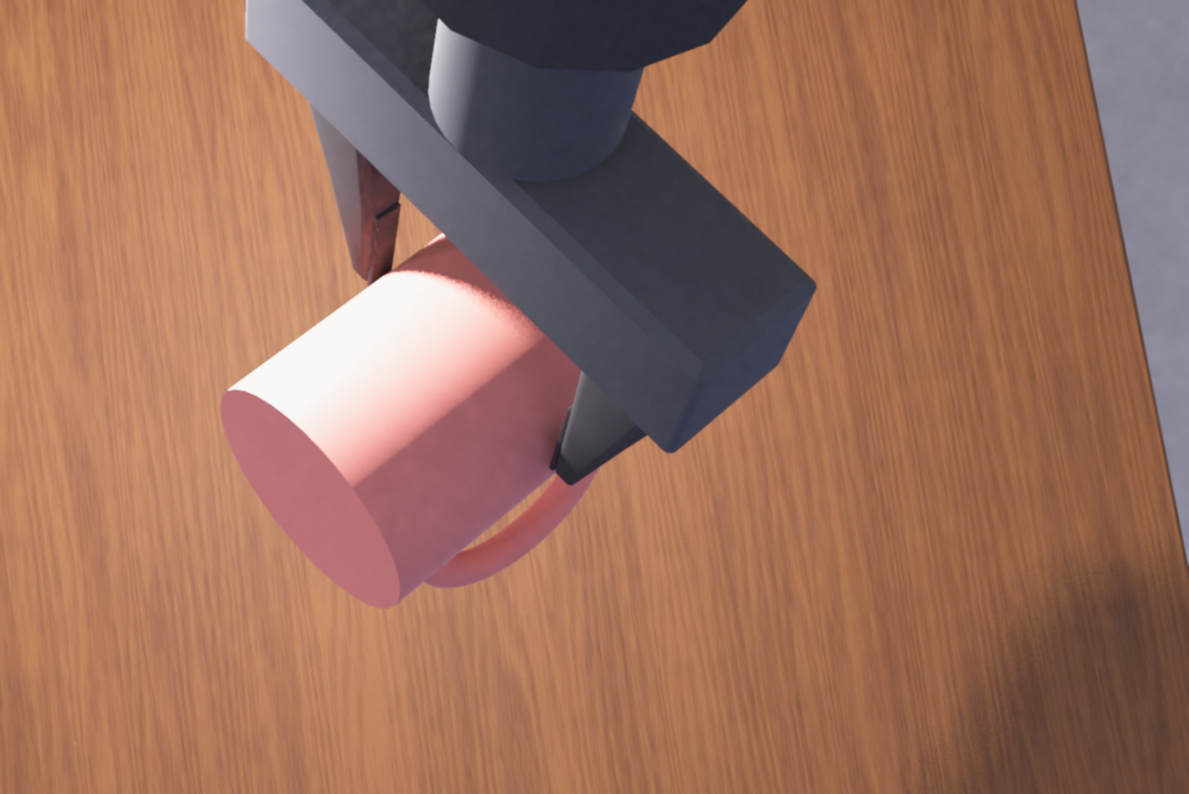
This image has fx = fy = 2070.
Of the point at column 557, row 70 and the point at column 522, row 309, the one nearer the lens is the point at column 557, row 70.
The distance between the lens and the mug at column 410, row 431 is 51.5 centimetres.
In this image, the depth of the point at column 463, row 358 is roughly 52.5 centimetres.
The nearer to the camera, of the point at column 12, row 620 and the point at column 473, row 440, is the point at column 473, row 440.
